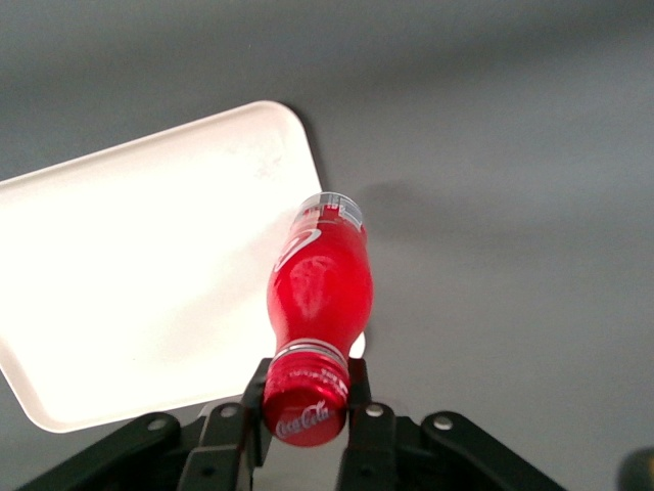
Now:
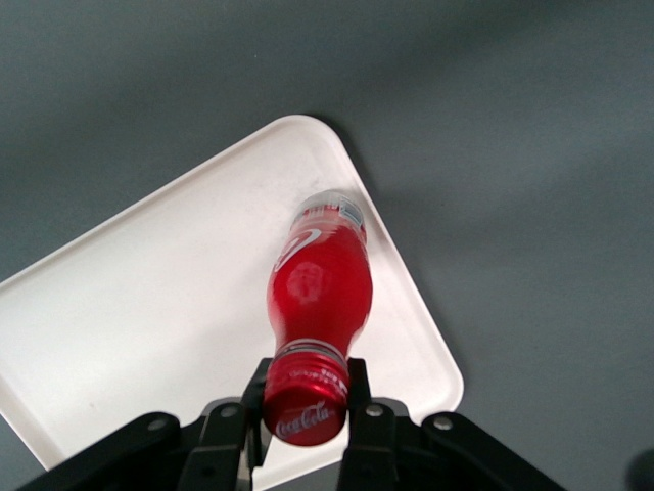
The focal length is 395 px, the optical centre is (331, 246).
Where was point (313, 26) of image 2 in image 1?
[300, 33]
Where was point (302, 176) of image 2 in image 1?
[269, 152]
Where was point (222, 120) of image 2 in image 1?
[211, 91]
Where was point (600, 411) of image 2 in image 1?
[465, 386]
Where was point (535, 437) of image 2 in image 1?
[413, 399]
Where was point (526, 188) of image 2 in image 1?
[441, 200]
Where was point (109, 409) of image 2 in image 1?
[63, 316]
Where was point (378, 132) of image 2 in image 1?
[336, 130]
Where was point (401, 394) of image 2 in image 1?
hidden
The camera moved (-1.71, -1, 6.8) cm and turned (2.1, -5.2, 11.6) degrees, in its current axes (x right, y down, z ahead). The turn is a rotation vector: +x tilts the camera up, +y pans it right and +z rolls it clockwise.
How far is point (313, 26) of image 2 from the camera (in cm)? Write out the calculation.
Match in image 1: (300, 33)
Lens distortion: small
Without the rotation = (300, 33) rotated by (-2.1, 5.2, -11.6) degrees = (296, 59)
Parallax in y = 59 − 26 = 33 px
Pixels from centre = 59 − 246 = -187 px
Depth = (focal length × move down − pixels from centre × move ahead) ÷ parallax = (395 × (-1) − (-187) × 6.8) ÷ 33 = (-395 − (-1271.6)) ÷ 33 = 876.6 ÷ 33 = 26.6 cm
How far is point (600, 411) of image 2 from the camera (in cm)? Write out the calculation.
Match in image 1: (465, 386)
Lens distortion: small
Without the rotation = (465, 386) rotated by (-2.1, 5.2, -11.6) degrees = (537, 373)
Parallax in x = 537 − 600 = -63 px
Pixels from centre = 537 − 331 = 206 px
Depth = (focal length × move right − pixels from centre × move ahead) ÷ parallax = (395 × (-1.71) − 206 × 6.8) ÷ (-63) = (-675.45 − 1400.8) ÷ (-63) = -2076.25 ÷ (-63) = 33.0 cm
